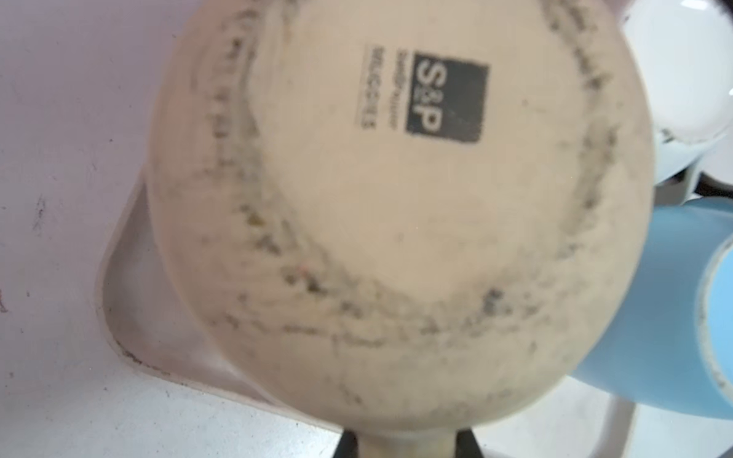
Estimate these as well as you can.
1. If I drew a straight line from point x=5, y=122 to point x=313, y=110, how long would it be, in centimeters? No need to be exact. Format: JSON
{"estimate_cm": 21}
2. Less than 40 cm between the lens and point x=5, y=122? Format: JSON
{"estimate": true}
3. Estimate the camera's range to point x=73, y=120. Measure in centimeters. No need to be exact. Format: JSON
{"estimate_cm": 20}
